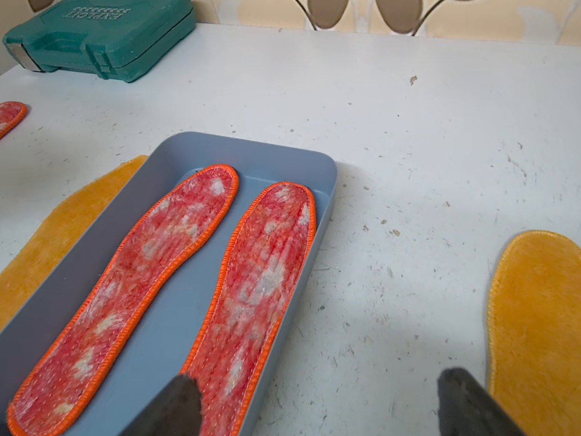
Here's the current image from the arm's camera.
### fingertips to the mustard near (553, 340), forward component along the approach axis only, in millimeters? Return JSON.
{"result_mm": 99}

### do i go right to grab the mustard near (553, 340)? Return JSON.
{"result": true}

